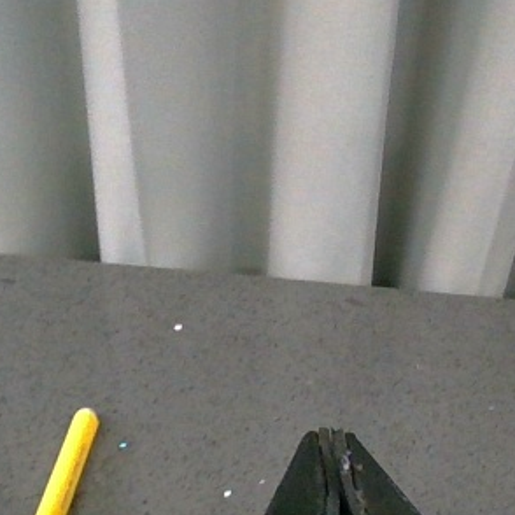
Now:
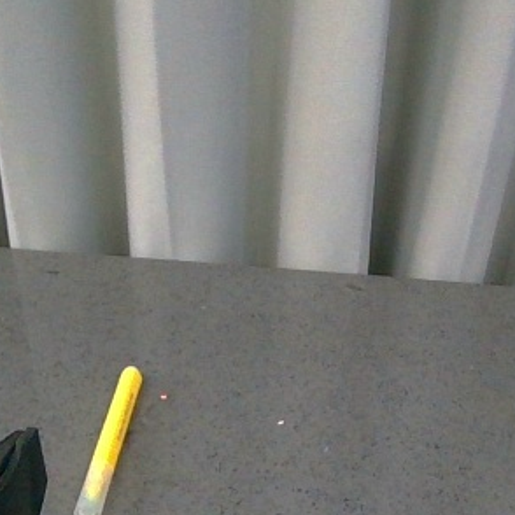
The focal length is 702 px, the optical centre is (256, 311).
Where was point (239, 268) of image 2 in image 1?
[223, 277]
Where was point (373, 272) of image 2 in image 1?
[378, 282]
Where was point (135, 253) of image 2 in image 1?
[105, 256]
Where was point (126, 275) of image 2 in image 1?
[92, 286]
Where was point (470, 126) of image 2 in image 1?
[495, 118]
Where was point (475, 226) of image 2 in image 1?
[497, 233]
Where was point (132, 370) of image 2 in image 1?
[86, 413]
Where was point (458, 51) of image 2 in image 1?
[483, 27]
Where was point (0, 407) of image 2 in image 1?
out of view
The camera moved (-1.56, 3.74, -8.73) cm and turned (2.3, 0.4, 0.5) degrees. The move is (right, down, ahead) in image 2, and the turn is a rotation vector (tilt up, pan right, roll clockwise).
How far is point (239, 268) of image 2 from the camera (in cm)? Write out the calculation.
Match in image 1: (223, 277)
Lens distortion: small
Without the rotation = (223, 277) rotated by (-2.3, -0.4, -0.5) degrees = (218, 306)
Shift in y = 306 - 268 = 38 px
Pixels from centre = 306 - 311 = -5 px
Depth = (focal length * move down - pixels from centre * move ahead) / shift = (702 * 3.74 - (-5) * (-8.73)) / 38 = (2625.48 - 43.65) / 38 = 2581.83 / 38 = 67.9 cm
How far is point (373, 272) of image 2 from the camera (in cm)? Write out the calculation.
Match in image 1: (378, 282)
Lens distortion: small
Without the rotation = (378, 282) rotated by (-2.3, -0.4, -0.5) degrees = (373, 309)
Shift in y = 309 - 272 = 37 px
Pixels from centre = 309 - 311 = -2 px
Depth = (focal length * move down - pixels from centre * move ahead) / shift = (702 * 3.74 - (-2) * (-8.73)) / 37 = (2625.48 - 17.46) / 37 = 2608.02 / 37 = 70.5 cm
